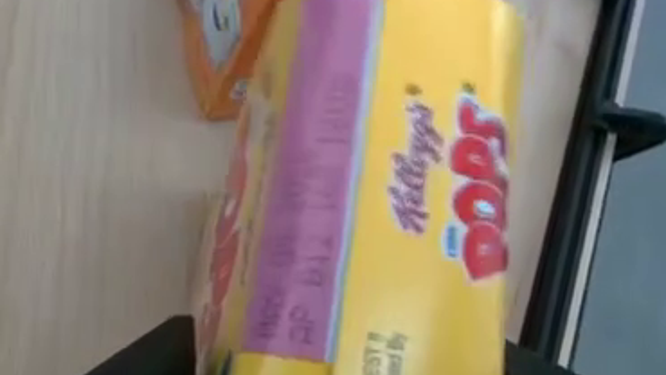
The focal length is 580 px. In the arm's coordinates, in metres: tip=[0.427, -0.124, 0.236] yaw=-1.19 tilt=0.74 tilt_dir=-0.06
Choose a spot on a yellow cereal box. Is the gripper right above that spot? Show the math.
Yellow cereal box: at (351, 338)
Where the gripper would land: (319, 342)
Gap right in the image ≈ -0.011 m (as if seen from straight overhead; perspective puts the point's pixel right of the landing spot)
Gap up in the image ≈ -0.004 m
Image right, in the arm's axes = (cos(yaw), sin(yaw)) = (cos(-1.19), sin(-1.19)) = (0.372, -0.928)
Image up, in the arm's axes = (-sin(yaw), cos(yaw)) = (0.928, 0.372)
Move = gap right × image right + gap up × image up = -0.011 × (0.372, -0.928) + (-0.004) × (0.928, 0.372) = (-0.008, 0.009) m
Target = tip + move = (0.427, -0.124) + (-0.008, 0.009) = (0.419, -0.115) m
Length of the move = √((-0.008)² + 0.009²) = 0.012 m
Lined up (within 0.02 m)? 0.012 < 0.02, so yes
